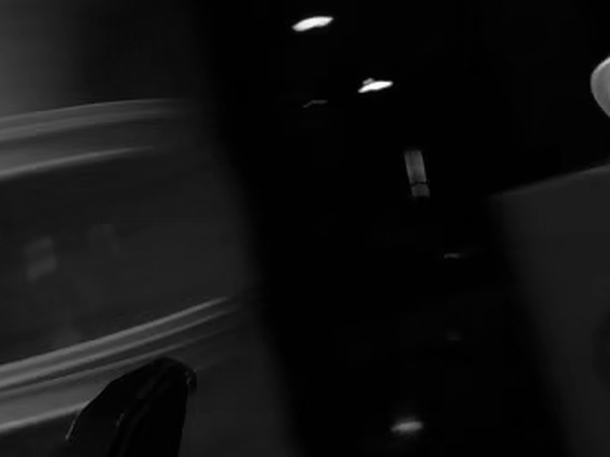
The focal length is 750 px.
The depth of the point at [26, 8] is 0.347 meters.
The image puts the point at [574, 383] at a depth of 0.342 meters.
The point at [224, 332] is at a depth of 0.391 meters.
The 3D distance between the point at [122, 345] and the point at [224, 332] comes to 0.067 meters.
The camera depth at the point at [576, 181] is 0.321 meters.
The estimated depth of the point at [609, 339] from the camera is 0.321 meters.
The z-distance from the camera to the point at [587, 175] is 0.318 meters.
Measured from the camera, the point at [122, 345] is 0.339 meters away.
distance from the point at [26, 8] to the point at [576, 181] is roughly 0.258 meters
